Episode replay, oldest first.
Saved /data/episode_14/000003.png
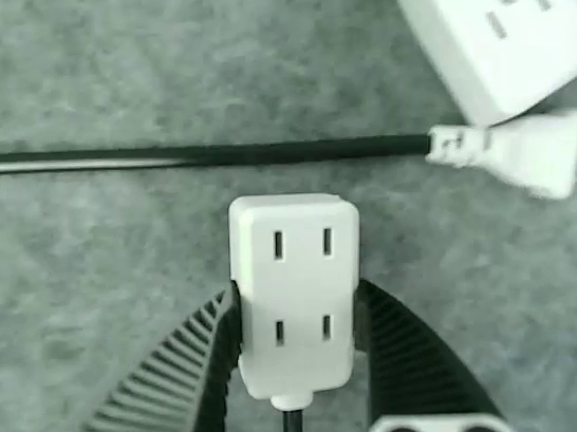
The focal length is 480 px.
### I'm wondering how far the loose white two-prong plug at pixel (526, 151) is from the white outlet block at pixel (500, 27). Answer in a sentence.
Taking depth into account, the white outlet block at pixel (500, 27) and the loose white two-prong plug at pixel (526, 151) are 3.4 cm apart.

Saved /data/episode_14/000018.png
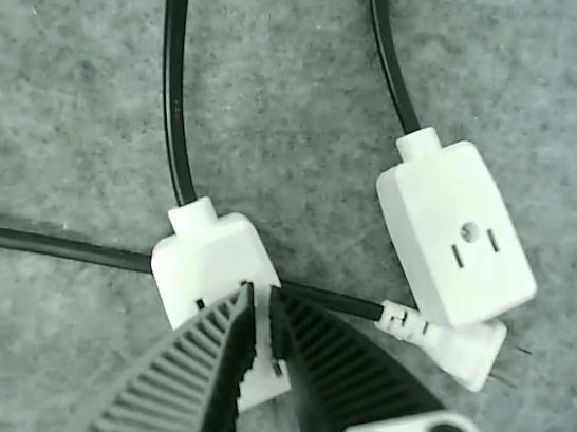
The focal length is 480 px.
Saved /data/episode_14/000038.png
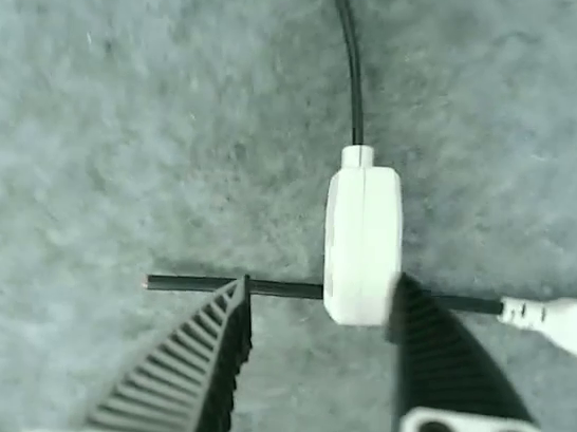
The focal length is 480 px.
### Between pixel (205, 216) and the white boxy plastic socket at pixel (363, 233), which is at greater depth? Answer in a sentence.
Seen from the camera, of pixel (205, 216) and the white boxy plastic socket at pixel (363, 233) the further one is pixel (205, 216).

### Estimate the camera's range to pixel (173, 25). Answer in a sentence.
In this image, the depth of pixel (173, 25) is roughly 16.1 cm.

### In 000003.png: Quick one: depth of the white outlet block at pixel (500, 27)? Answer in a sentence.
The depth at the white outlet block at pixel (500, 27) is 10.7 cm.

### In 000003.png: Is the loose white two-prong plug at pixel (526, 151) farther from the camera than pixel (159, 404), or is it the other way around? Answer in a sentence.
Between the loose white two-prong plug at pixel (526, 151) and pixel (159, 404), the one lying at greater depth is the loose white two-prong plug at pixel (526, 151).

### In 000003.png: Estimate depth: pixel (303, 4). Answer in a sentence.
From the look of it, pixel (303, 4) is 12.5 cm from the camera.

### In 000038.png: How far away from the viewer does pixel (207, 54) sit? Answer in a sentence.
From the lens, pixel (207, 54) is about 16.3 cm away.

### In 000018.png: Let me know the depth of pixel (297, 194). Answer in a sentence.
The estimated depth of pixel (297, 194) from the camera is 14.4 cm.

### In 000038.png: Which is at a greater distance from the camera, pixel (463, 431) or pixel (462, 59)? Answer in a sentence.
Between pixel (463, 431) and pixel (462, 59), the greater distance from the camera belongs to pixel (462, 59).

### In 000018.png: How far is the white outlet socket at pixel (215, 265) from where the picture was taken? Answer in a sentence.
The depth at the white outlet socket at pixel (215, 265) is 12.6 cm.

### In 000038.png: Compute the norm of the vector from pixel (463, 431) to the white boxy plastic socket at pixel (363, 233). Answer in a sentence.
The Euclidean distance from pixel (463, 431) to the white boxy plastic socket at pixel (363, 233) measures 7.4 cm.

